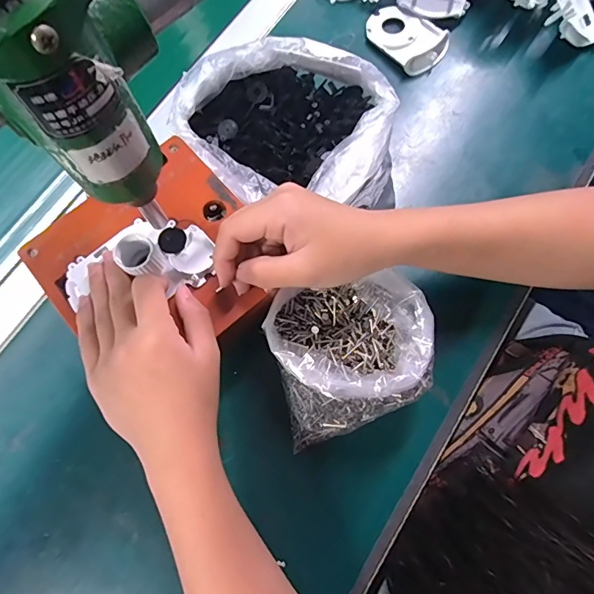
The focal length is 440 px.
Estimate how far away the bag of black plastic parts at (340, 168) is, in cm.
39.6
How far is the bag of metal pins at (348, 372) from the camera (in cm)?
32.7
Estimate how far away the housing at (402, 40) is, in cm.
45.4
